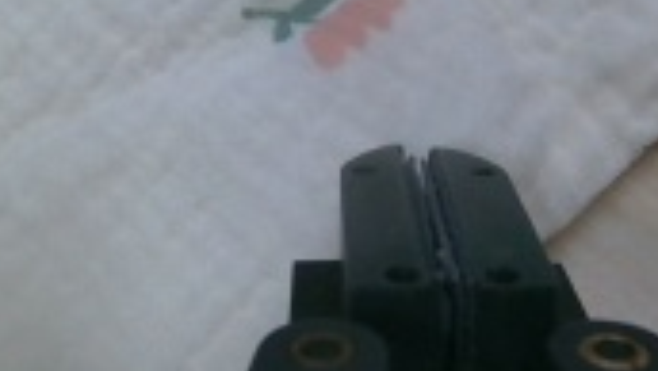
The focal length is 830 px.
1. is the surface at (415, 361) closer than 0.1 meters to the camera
Yep
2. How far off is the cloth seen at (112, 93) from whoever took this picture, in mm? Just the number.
141
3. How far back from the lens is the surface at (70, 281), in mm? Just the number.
118
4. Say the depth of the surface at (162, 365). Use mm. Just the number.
105
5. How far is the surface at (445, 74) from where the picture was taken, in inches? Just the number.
4.7
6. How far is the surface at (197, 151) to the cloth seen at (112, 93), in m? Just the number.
0.023
